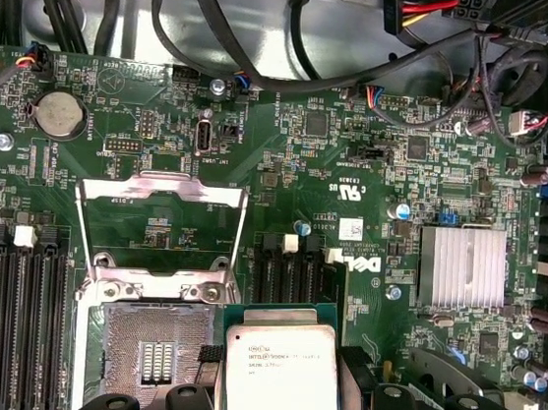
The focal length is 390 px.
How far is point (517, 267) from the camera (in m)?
0.221
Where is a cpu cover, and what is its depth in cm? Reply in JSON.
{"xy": [164, 186], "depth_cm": 18.5}
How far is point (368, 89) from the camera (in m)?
0.186
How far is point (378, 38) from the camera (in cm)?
22.2
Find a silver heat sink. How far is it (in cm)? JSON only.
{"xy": [461, 266], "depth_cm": 20.2}
